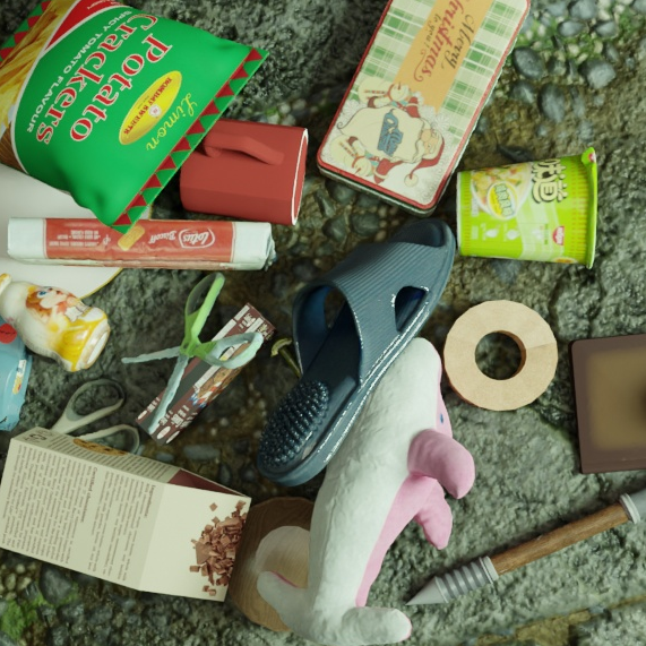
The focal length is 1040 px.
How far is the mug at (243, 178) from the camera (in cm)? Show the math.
Edge pixels: (178, 173), (305, 173)
Real size across the view ≈ 10.8 cm
Apparent size = 305 − 178 = 127 px
Distance from the camera = focal length × real size / apparent size = 1040 × 10.8 / 127 = 88.4 cm
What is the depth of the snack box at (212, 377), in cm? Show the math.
Edge pixels: (265, 318), (151, 437)
Real size across the view ≈ 14.5 cm
Apparent size = √((265 − 151)² + (437 − 318)²) = 165 px
Distance from the camera = focal length × real size / apparent size = 1040 × 14.5 / 165 = 91.4 cm
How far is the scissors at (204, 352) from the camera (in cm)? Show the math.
Edge pixels: (140, 426), (263, 332)
Real size across the view ≈ 13.3 cm
Apparent size = √((263 − 140)² + (426 − 332)²) = 155 px
Distance from the camera = focal length × real size / apparent size = 1040 × 13.3 / 155 = 89.2 cm
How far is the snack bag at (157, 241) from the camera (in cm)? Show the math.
Edge pixels: (7, 241), (274, 246)
Real size across the view ≈ 23.1 cm
Apparent size = √((274 − 7)² + (246 − 241)²) = 267 px
Distance from the camera = focal length × real size / apparent size = 1040 × 23.1 / 267 = 90.0 cm
